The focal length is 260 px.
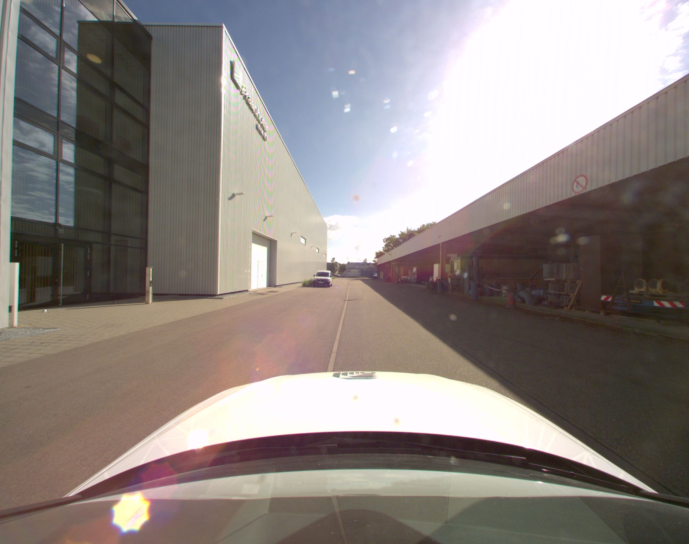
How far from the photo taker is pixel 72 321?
7.21 meters

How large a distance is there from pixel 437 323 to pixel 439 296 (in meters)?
9.08

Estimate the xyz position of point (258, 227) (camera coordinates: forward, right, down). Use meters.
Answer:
(20.18, -6.52, -3.32)

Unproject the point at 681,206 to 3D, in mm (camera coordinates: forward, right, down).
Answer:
(12757, 16838, -3217)

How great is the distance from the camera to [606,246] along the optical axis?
28.6ft

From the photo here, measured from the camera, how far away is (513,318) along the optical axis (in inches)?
324

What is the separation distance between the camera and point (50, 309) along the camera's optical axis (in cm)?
941

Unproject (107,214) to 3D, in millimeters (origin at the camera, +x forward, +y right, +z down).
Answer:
(14365, -12641, -3029)

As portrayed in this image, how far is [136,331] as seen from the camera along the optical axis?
6.14 metres

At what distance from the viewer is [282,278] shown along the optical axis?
27.0 meters

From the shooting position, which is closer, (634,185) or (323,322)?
(323,322)

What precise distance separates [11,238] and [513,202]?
1586 centimetres

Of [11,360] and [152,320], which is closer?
[11,360]

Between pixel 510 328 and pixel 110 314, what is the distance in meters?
11.8

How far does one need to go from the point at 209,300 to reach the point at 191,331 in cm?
741

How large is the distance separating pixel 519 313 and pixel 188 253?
1557 centimetres

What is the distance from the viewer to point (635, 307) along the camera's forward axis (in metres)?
7.06

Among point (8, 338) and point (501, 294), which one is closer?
point (8, 338)

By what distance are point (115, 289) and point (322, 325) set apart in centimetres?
1334

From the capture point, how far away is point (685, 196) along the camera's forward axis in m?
11.4

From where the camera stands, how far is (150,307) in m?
10.5

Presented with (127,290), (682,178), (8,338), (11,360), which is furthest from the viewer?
(127,290)

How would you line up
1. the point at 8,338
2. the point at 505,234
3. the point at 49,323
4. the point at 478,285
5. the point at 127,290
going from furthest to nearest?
the point at 505,234 > the point at 478,285 > the point at 127,290 > the point at 49,323 > the point at 8,338
